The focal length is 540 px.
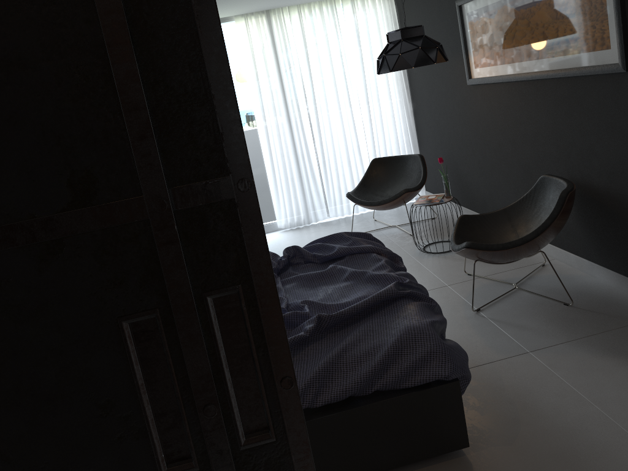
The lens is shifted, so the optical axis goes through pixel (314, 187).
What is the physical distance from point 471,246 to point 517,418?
45.5 inches

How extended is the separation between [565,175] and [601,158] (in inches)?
16.0

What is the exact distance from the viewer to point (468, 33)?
4.62 meters

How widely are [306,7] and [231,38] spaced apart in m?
0.91

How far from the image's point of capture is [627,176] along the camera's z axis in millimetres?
3094

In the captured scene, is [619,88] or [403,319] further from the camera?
[619,88]

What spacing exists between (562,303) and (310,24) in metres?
4.09

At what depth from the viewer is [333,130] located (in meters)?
6.32

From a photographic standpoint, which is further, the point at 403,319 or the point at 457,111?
the point at 457,111

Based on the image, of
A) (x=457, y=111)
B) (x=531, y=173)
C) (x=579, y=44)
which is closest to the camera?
(x=579, y=44)

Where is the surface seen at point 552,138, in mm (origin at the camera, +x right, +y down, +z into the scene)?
(1649, -334, 3749)

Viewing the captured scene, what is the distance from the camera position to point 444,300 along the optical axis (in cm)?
369

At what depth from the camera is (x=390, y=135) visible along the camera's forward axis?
6.46 m

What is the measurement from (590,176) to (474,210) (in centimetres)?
190

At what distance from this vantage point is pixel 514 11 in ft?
12.7

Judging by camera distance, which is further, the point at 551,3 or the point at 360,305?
the point at 551,3

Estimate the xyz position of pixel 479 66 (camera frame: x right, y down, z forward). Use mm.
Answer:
(1389, -1014, 4553)

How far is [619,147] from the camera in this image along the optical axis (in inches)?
123

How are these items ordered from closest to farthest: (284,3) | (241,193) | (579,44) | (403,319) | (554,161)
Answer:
(241,193), (403,319), (579,44), (554,161), (284,3)

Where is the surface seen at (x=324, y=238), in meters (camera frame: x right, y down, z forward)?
(0.07, 0.33, 3.44)

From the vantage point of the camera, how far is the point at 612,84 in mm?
3055

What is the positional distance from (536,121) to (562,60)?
565mm

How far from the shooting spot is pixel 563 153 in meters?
3.65
